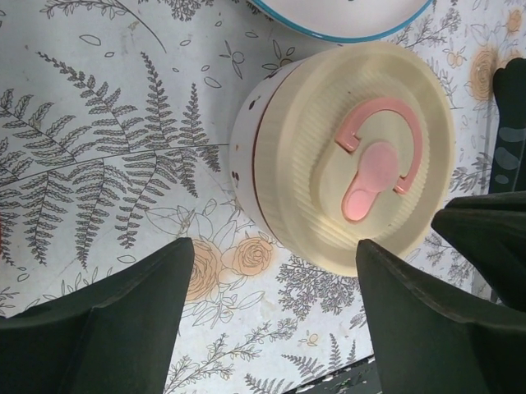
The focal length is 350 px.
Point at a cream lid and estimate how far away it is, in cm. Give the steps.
Position in the image: (354, 148)
Endpoints: (304, 258), (405, 49)
Size in pixels = sqrt((405 - 304)^2 + (258 - 49)^2) = 232 px
True size: about 11.1 cm
Depth = focal length * true size / size in pixels = 350 * 11.1 / 232 = 16.7 cm
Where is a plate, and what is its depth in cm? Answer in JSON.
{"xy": [340, 20], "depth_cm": 20.7}
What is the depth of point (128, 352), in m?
0.086
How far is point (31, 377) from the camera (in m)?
0.056
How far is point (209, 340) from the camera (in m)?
0.223
